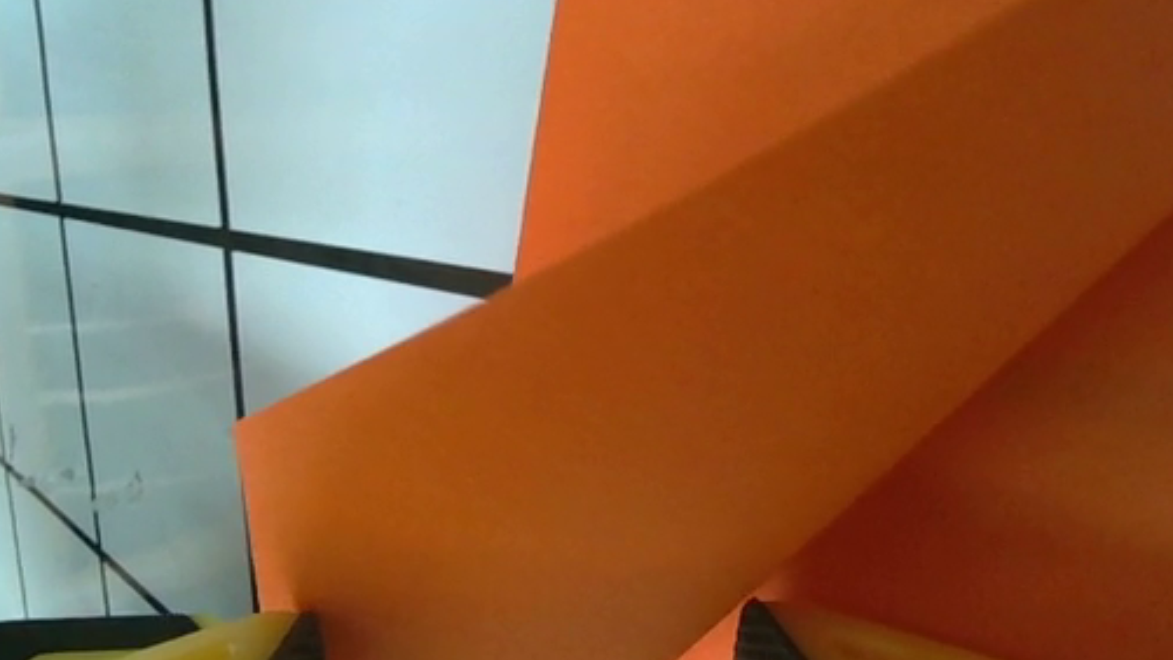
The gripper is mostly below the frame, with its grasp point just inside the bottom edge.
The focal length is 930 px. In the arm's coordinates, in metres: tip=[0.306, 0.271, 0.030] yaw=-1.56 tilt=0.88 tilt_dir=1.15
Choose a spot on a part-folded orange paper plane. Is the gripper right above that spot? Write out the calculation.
Part-folded orange paper plane: at (890, 338)
Where the gripper would land: (532, 655)
Gap right in the picture ≈ 0.033 m
Gap up in the picture ≈ 0.036 m
Picture right, in the arm's axes = (cos(yaw), sin(yaw)) = (cos(-1.56), sin(-1.56)) = (0.011, -1.000)
Picture up, in the arm's axes = (-sin(yaw), cos(yaw)) = (1.000, 0.011)
Move = gap right × picture right + gap up × picture up = 0.033 × (0.011, -1.000) + 0.036 × (1.000, 0.011) = (0.036, -0.033) m
New position = tip + move = (0.306, 0.271) + (0.036, -0.033) = (0.342, 0.238) m
Length of the move = √(0.036² + (-0.033)²) = 0.049 m
Lined up (within 0.02 m)? 0.049 ≥ 0.02, so no
